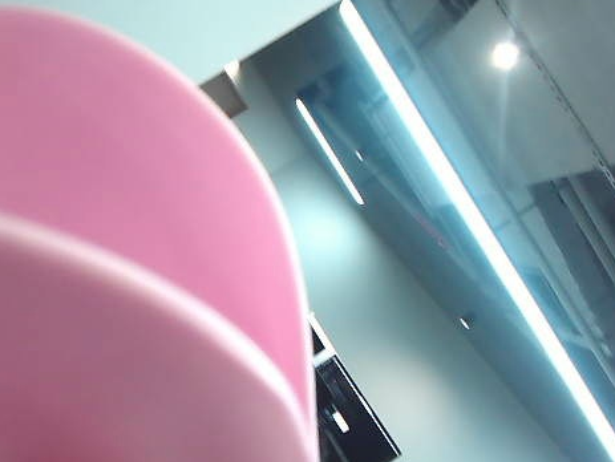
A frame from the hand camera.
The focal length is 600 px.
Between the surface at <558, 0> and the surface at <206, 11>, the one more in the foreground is the surface at <206, 11>.
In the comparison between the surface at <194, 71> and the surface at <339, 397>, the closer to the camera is the surface at <194, 71>.
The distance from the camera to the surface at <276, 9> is 7.8 feet.
